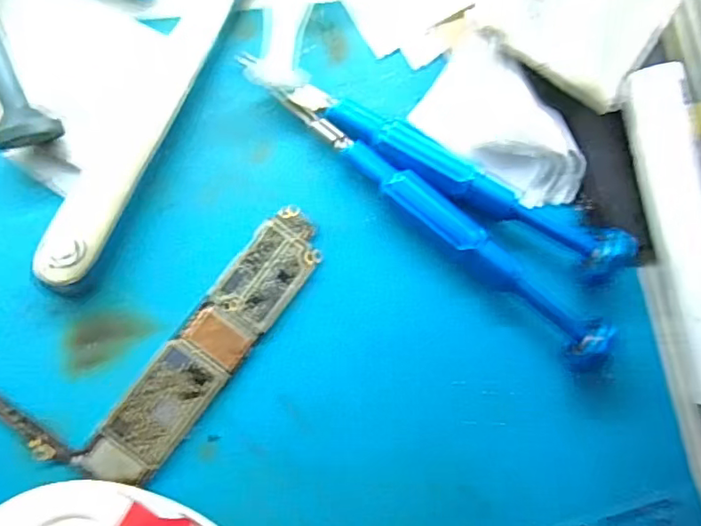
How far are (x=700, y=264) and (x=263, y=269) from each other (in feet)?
0.41

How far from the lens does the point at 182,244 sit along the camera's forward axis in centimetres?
15.6

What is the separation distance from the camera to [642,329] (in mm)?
172

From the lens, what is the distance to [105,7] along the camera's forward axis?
0.522ft

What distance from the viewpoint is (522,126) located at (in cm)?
16.3

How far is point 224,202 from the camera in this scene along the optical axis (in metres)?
0.16

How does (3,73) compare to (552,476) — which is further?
(552,476)

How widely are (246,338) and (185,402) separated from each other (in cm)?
2.3

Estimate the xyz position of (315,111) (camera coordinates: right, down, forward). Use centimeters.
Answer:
(-1.0, -4.3, 15.9)

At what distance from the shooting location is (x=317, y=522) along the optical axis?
0.15 m

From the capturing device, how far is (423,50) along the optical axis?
0.566ft

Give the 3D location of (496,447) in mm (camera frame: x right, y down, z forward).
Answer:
(42, 53, 162)

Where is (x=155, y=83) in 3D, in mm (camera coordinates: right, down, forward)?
(-53, -48, 151)

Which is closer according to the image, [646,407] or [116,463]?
[116,463]

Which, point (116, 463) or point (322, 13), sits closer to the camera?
point (116, 463)

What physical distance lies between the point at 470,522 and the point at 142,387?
9.7 cm

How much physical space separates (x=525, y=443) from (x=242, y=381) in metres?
0.08

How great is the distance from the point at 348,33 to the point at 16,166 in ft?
0.34

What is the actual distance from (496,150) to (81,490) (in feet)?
0.46

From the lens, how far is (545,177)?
0.17 m

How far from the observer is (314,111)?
15.9cm
